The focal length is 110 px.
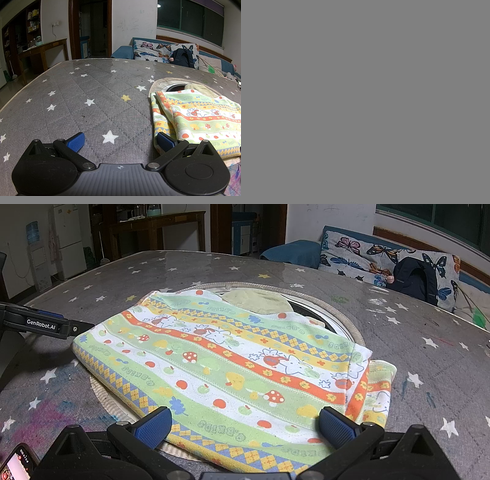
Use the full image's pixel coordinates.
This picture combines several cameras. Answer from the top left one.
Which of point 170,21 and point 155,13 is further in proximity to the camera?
point 170,21

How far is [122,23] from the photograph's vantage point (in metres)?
1.499

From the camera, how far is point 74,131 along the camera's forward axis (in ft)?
0.523

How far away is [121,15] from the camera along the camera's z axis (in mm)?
1411

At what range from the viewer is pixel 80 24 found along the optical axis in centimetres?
270.8

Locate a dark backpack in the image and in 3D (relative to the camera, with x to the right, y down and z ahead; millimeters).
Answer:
[182,58], at (799, -615, 1211)

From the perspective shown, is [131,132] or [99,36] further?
[99,36]

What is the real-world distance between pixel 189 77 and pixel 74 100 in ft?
1.243

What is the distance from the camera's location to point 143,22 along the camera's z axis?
4.745ft

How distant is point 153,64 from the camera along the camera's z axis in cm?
44.5

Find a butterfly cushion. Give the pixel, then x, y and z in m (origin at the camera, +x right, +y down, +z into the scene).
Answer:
(159,51), at (0.560, -0.797, 1.449)

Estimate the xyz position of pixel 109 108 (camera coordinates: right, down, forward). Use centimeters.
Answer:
(-2.2, 0.5, 20.6)

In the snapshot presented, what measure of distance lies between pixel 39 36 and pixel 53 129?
8.141 ft

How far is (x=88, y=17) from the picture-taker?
2.765 meters

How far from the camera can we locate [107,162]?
0.403ft

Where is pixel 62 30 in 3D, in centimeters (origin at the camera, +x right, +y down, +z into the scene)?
(-111.8, -144.0, 157.4)

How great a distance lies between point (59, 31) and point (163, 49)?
1947 millimetres

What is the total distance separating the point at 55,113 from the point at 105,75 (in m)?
0.193

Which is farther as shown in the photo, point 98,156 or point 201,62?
point 201,62
